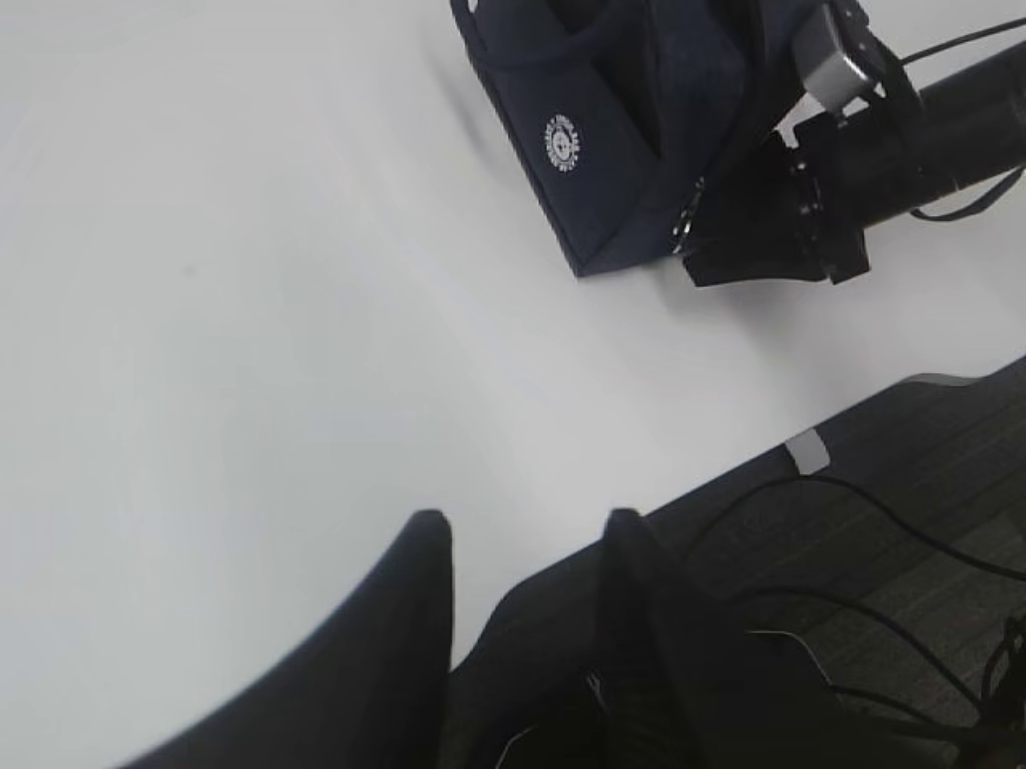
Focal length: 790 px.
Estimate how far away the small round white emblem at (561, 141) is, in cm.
50.4
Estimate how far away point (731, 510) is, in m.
1.24
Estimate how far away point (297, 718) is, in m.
0.07
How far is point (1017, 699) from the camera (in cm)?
50.5
